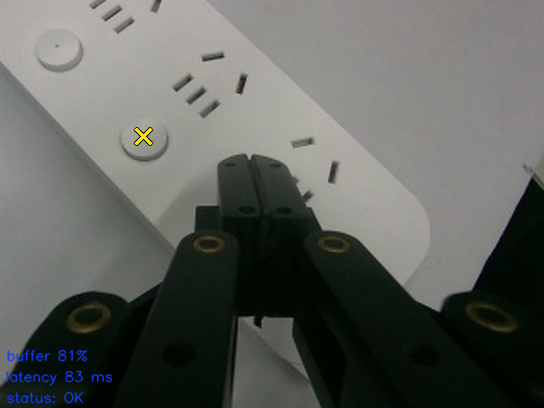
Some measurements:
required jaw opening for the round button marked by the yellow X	14 mm
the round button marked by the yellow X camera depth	115 mm
